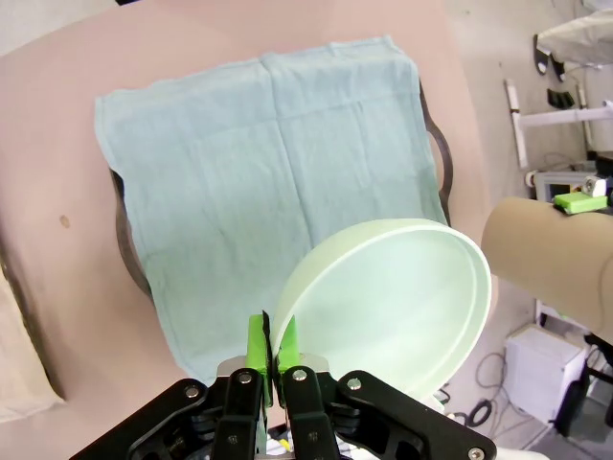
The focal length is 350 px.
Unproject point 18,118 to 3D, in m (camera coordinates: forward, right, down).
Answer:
(0.303, -0.337, -0.143)

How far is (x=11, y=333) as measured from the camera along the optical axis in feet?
1.057

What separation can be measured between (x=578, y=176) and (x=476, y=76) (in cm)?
74.0

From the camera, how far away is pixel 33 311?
13.35 inches

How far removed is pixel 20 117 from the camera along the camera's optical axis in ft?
0.995

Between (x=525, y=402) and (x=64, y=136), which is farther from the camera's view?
(x=525, y=402)

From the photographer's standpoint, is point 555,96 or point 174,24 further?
point 555,96

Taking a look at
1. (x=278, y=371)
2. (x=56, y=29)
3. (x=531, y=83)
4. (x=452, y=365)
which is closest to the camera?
(x=278, y=371)

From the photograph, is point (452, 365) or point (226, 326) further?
point (226, 326)

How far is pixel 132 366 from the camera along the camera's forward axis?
38.5cm

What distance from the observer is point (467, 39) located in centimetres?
146.9

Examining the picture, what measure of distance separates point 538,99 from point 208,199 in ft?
7.212

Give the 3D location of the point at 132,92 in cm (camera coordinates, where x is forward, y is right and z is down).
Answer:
(34.1, -18.9, -16.4)

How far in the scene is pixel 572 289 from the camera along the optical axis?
0.544 feet

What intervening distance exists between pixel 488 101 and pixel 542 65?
0.679m

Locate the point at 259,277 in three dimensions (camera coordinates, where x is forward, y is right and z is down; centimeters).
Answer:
(40.8, -4.7, 4.7)

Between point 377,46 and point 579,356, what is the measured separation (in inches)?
79.25

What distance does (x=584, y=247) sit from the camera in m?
0.158

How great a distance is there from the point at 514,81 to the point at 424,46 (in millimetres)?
1689

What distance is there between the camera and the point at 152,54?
0.341 m

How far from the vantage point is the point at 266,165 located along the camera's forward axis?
39.1 cm

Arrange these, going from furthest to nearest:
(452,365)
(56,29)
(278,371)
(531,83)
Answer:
(531,83) → (56,29) → (452,365) → (278,371)

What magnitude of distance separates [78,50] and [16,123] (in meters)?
0.115
